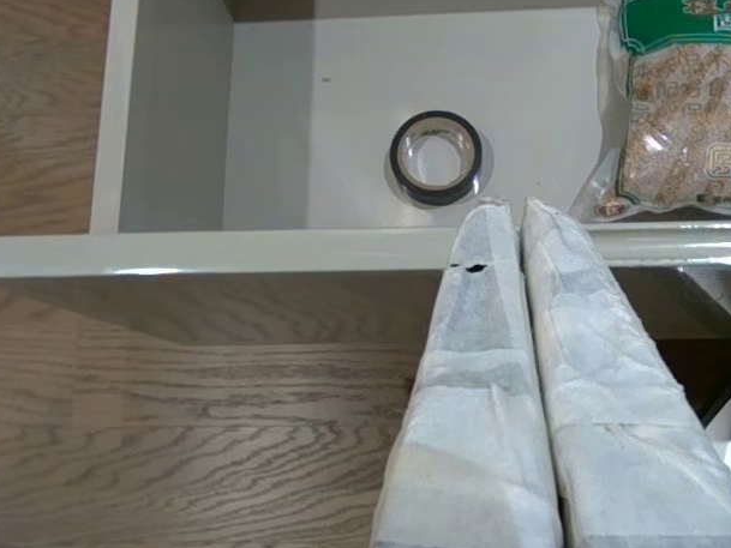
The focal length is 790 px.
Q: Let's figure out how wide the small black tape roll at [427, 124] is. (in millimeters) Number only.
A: 63
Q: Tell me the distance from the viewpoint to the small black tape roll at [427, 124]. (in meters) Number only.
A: 0.548
